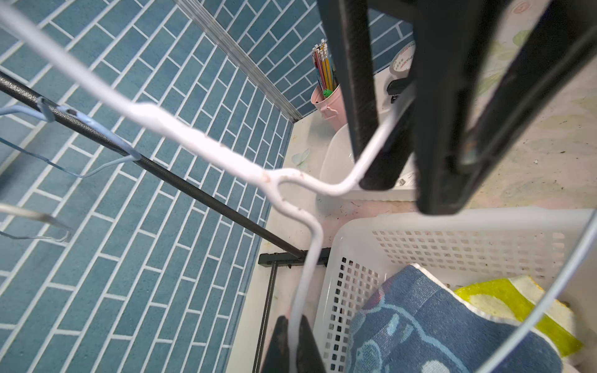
Q: Okay, how far behind the spot at column 376, row 270 does the spot at column 223, row 116 sit? Give it in mm. Reply in plain English.
A: Something like 322 millimeters.
Q: the spot at column 489, row 327 or the spot at column 141, row 141 nearer to camera
Reply in plain English.
A: The nearer one is the spot at column 489, row 327.
Q: Am I right that the spot at column 159, row 235 is closer to the camera than the spot at column 81, row 302, or not? Yes or no?
A: no
Q: Can you tell how far the spot at column 283, row 115 is from the camera? Give it in mm. Reply in plain English.
A: Approximately 802 millimeters.
Q: If I drew a straight line from the spot at column 223, row 116 to the spot at column 159, row 235, how long would it be? Give it in mm. Reply in plain English.
A: The distance is about 353 millimeters.
